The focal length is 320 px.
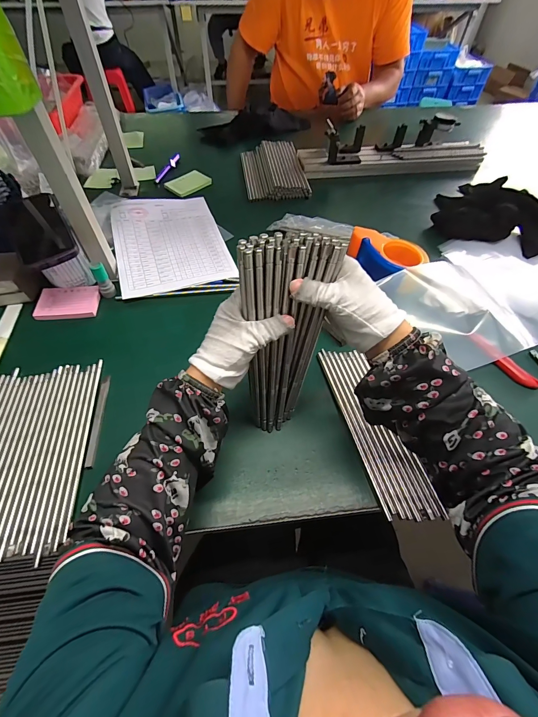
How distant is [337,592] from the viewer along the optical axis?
26.1 centimetres

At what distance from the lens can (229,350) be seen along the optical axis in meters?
0.317

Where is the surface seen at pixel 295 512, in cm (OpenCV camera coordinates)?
(3.1, 18.0, 37.7)

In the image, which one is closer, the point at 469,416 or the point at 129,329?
the point at 469,416

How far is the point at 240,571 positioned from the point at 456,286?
0.568 m

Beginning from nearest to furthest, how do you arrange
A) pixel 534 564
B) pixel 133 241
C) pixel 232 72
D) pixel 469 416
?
1. pixel 534 564
2. pixel 469 416
3. pixel 133 241
4. pixel 232 72

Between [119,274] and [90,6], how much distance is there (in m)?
2.313

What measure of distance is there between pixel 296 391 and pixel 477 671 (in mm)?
286

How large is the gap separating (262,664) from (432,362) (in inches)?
9.65

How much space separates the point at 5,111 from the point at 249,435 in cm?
43.8

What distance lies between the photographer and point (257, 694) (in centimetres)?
15.9

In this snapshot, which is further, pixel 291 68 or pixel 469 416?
pixel 291 68

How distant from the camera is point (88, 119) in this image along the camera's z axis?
872 mm

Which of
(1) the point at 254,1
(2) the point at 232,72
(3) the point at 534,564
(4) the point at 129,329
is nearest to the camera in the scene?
(3) the point at 534,564

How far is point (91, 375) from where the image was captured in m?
0.476

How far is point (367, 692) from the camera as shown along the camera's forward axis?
17.5 centimetres

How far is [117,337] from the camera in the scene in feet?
1.866

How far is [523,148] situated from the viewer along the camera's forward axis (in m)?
1.025

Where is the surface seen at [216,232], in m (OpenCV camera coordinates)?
(-0.112, -0.263, 0.675)

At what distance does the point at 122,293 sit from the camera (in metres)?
0.560

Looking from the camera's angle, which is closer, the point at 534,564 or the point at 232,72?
the point at 534,564

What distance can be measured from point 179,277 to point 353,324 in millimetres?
396

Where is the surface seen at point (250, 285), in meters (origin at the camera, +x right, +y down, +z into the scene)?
(-0.018, -0.068, 0.301)
